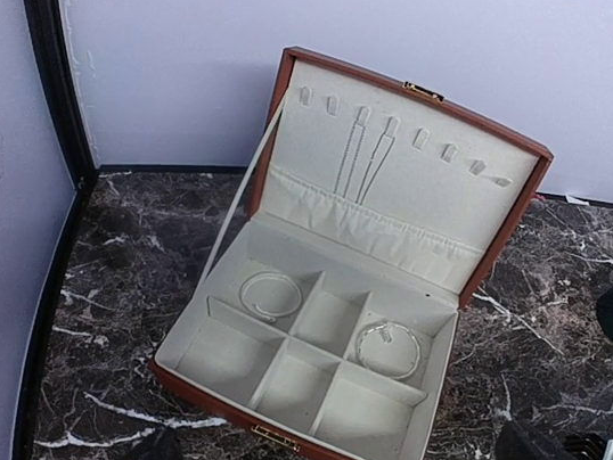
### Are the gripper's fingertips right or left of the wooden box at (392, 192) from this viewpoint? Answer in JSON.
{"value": "left"}

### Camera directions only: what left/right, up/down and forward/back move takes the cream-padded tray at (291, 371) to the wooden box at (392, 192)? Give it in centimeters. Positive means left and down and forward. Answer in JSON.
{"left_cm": -9.2, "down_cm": -16.4, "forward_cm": -0.8}

